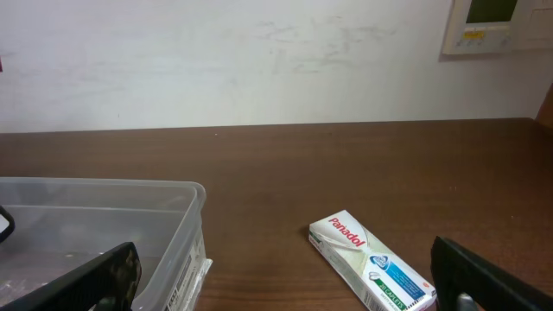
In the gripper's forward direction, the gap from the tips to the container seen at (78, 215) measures 16 cm.
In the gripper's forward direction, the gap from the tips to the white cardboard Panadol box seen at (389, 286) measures 10 cm.
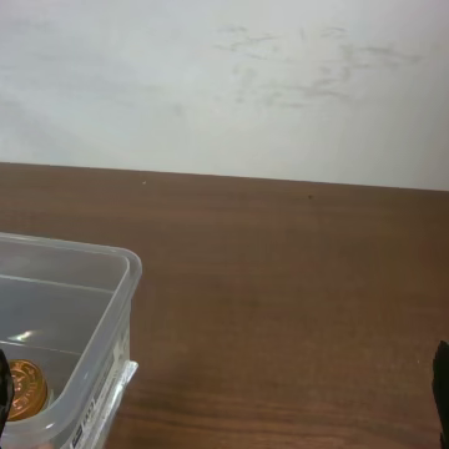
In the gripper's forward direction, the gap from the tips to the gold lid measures 10 cm.
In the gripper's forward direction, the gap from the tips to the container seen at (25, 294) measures 17 cm.
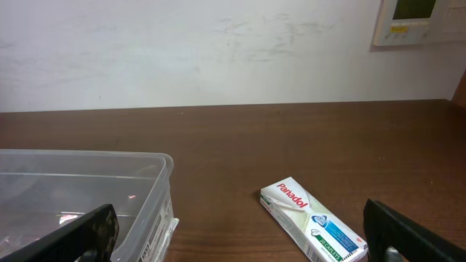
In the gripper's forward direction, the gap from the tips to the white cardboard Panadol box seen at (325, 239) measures 10 cm.
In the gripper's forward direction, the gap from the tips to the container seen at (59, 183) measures 16 cm.
